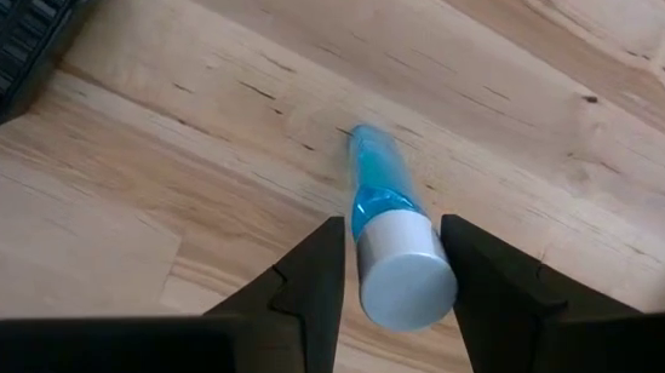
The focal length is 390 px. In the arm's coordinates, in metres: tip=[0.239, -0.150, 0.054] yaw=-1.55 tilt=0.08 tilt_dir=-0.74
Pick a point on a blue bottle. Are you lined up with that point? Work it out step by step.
Blue bottle: at (406, 273)
Where the gripper would land: (399, 228)
Offset right in the image ≈ -0.002 m
Offset up in the image ≈ 0.003 m
Image right, in the arm's axes = (cos(yaw), sin(yaw)) = (cos(-1.55), sin(-1.55)) = (0.021, -1.000)
Image up, in the arm's axes = (-sin(yaw), cos(yaw)) = (1.000, 0.021)
Move = offset right × image right + offset up × image up = -0.002 × (0.021, -1.000) + 0.003 × (1.000, 0.021) = (0.003, 0.002) m
Target = tip + move = (0.239, -0.150) + (0.003, 0.002) = (0.242, -0.148) m
Distance to move = √(0.003² + 0.002²) = 0.004 m
Lined up (within 0.02 m)? 0.004 < 0.02, so yes
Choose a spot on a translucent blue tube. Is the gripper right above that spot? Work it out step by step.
Translucent blue tube: at (373, 154)
Where the gripper would land: (399, 228)
Offset right in the image ≈ -0.005 m
Offset up in the image ≈ 0.012 m
Image right, in the arm's axes = (cos(yaw), sin(yaw)) = (cos(-1.55), sin(-1.55)) = (0.021, -1.000)
Image up, in the arm's axes = (-sin(yaw), cos(yaw)) = (1.000, 0.021)
Move = offset right × image right + offset up × image up = -0.005 × (0.021, -1.000) + 0.012 × (1.000, 0.021) = (0.012, 0.005) m
Target = tip + move = (0.239, -0.150) + (0.012, 0.005) = (0.251, -0.145) m
Distance to move = √(0.012² + 0.005²) = 0.013 m
Lined up (within 0.02 m)? 0.013 < 0.02, so yes
